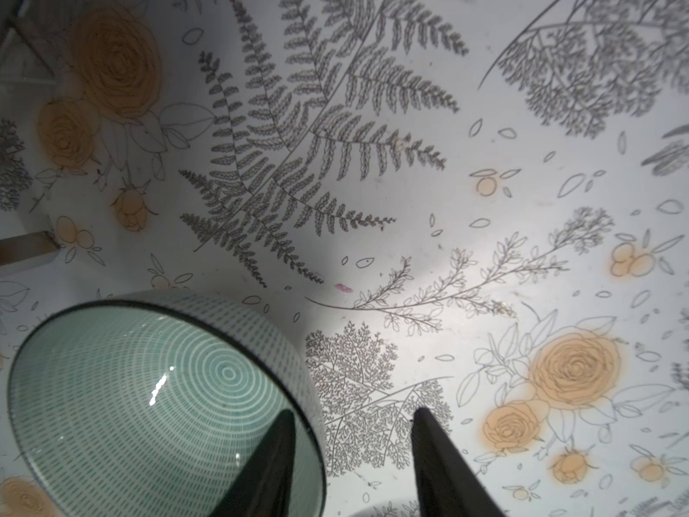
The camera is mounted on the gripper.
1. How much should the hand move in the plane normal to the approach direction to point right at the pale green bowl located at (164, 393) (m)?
0.093 m to the left, then 0.035 m down.
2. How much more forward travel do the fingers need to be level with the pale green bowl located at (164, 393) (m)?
Approx. 0.038 m.
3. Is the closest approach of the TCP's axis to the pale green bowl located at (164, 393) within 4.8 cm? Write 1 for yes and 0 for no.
0
